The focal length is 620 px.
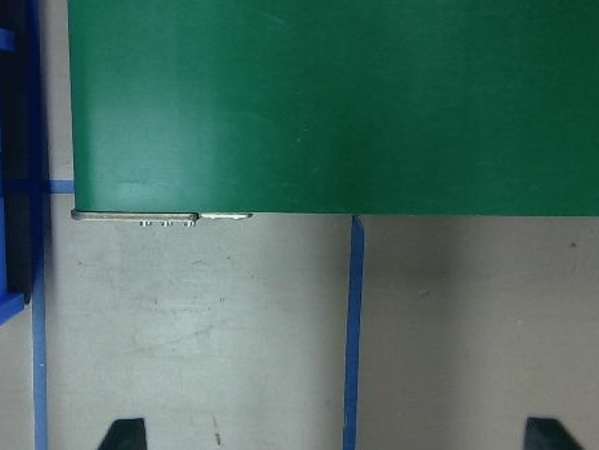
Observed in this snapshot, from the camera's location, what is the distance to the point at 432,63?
1.239 feet

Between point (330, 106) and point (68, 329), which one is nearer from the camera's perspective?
point (330, 106)

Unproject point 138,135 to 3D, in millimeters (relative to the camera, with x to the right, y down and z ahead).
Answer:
(-101, -56, 384)

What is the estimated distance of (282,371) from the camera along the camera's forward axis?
1.572 ft

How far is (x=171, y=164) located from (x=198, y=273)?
10.9cm

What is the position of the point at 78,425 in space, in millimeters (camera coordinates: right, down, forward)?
(-173, 156, 485)

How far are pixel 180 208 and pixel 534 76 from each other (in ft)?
0.767

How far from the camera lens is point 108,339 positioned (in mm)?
475

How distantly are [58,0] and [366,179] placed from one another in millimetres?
256

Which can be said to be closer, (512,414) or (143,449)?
(143,449)

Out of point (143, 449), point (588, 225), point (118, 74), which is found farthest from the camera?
point (588, 225)

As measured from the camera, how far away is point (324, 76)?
37.9cm

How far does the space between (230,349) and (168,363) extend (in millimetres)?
49

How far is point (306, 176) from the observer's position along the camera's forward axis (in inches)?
15.26

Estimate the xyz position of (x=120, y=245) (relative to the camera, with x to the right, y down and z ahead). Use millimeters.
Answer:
(-134, 15, 463)

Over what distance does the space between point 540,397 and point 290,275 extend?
0.708 feet

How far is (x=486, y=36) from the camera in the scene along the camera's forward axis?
0.375 meters

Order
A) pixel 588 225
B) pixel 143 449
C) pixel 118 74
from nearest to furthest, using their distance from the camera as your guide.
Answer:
1. pixel 143 449
2. pixel 118 74
3. pixel 588 225

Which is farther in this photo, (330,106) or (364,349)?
(364,349)

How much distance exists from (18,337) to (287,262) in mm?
214

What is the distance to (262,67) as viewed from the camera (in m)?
0.378

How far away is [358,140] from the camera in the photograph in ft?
1.261

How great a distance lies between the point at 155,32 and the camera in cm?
37.4
